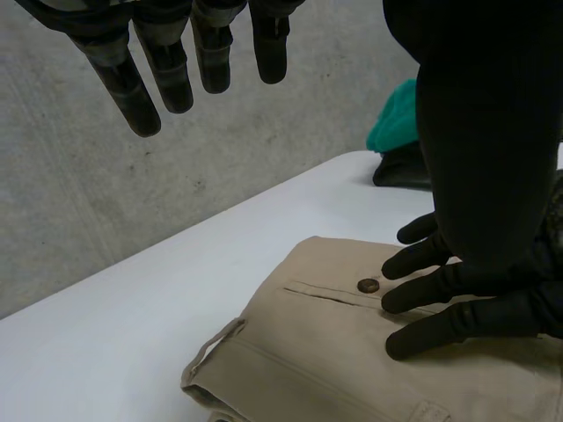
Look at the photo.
How distant is the surface at x=253, y=251 from the surface at x=30, y=238, in cm? Just the number.
Answer:
37.0
depth of the surface at x=16, y=258
(Unit: cm) Just the number.
Answer:
54.7
Range to the surface at x=229, y=175, in cm? Just the number.
Answer:
75.8
What's the z-distance of the surface at x=30, y=238 from the camera, in cm? Just the number.
Answer:
55.5
The surface at x=157, y=91: more than 200 cm from the lens or not?
Answer:
No.
What distance is the surface at x=139, y=227 from the camera at, in cm? Just the number.
Answer:
65.7
What's the depth to the surface at x=253, y=251, in cm? Just the number.
Answer:
50.9
